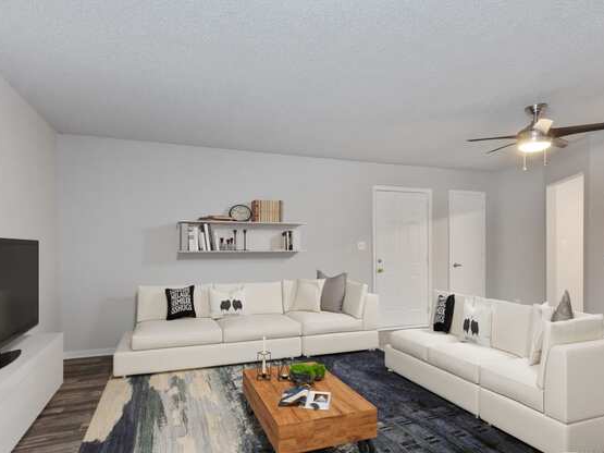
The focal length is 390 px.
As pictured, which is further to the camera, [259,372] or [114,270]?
[114,270]

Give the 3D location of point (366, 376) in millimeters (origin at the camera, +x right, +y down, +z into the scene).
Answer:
(609, 1421, 3670)

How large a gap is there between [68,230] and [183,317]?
1.64m

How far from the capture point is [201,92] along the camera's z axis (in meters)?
3.14

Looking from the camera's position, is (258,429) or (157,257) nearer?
(258,429)

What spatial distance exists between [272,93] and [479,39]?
61.2 inches

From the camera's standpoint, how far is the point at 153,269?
4652 millimetres

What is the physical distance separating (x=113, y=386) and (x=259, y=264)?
2.28 m

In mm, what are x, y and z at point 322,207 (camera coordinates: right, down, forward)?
(297, -274, 5556)

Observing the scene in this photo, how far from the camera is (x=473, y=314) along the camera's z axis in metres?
3.30

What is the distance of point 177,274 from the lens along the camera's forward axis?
4750mm

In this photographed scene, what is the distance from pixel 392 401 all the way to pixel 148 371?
88.3 inches

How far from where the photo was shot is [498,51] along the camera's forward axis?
8.20 feet

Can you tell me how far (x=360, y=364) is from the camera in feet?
13.3

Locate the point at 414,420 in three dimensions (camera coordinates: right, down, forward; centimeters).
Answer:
(79, 137, 274)

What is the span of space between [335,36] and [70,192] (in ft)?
11.7

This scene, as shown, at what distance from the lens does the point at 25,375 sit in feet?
7.88

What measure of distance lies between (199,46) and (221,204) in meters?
2.73

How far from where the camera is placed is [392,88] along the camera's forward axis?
3.10 metres

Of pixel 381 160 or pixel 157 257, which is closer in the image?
pixel 157 257

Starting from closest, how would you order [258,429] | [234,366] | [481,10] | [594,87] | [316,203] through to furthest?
1. [481,10]
2. [258,429]
3. [594,87]
4. [234,366]
5. [316,203]

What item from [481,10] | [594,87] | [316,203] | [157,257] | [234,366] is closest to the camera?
[481,10]

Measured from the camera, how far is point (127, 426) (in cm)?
264
